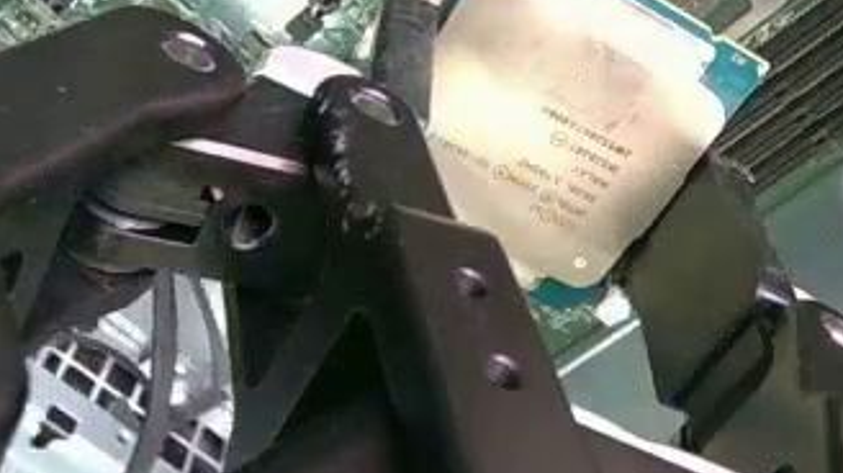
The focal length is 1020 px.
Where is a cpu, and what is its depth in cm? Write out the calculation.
Position in the image: (579, 150)
Opposite edges: (437, 34), (679, 186)
Apparent size = sqrt((679 - 437)**2 + (186 - 34)**2) = 286 px
Physical size ~ 4.2 cm
Distance from the camera = focal length * physical size / apparent size = 1020 * 4.2 / 286 = 15.0 cm
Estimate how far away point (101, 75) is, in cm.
9.4
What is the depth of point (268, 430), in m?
0.096
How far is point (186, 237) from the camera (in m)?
0.104
